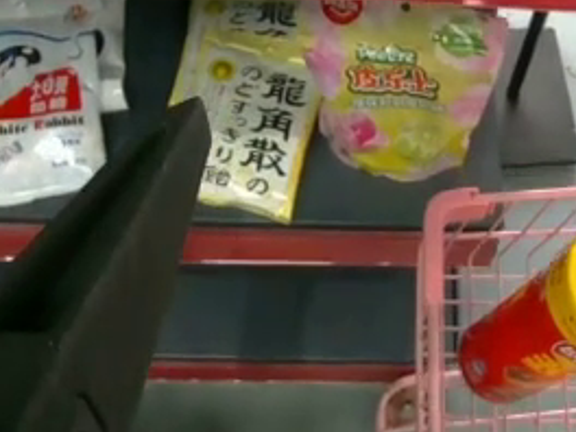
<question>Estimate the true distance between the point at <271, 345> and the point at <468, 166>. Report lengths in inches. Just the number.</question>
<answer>18.2</answer>
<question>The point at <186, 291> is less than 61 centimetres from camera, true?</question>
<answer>no</answer>
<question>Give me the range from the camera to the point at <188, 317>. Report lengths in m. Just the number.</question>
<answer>1.076</answer>
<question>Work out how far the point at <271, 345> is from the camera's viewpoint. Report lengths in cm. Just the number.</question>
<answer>104.7</answer>
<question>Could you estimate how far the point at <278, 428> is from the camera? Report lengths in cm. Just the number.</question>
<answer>111.2</answer>
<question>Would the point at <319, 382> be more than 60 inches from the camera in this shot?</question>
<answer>no</answer>
